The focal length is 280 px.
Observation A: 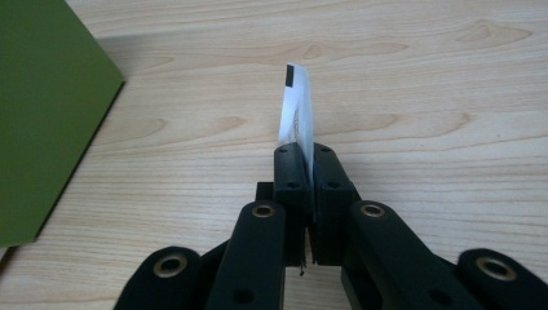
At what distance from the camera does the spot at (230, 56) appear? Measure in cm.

20.0 cm

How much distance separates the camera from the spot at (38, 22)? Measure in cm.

14.2 cm

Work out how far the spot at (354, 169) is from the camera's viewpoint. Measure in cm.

13.3 cm

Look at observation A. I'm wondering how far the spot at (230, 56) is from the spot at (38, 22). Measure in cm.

10.6 cm

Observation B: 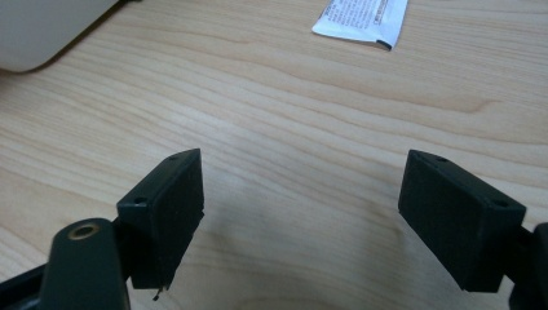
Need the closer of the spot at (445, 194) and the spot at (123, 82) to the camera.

the spot at (445, 194)

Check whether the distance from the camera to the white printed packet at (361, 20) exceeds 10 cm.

yes

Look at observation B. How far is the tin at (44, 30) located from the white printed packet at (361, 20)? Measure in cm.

18.3 cm

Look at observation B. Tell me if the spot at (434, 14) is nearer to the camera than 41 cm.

yes

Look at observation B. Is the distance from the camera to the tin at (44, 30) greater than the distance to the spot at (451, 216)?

yes

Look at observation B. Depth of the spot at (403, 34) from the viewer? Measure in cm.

16.9 cm

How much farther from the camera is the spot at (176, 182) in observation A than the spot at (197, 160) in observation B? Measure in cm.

5.7 cm

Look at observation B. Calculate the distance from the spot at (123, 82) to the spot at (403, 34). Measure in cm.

16.7 cm

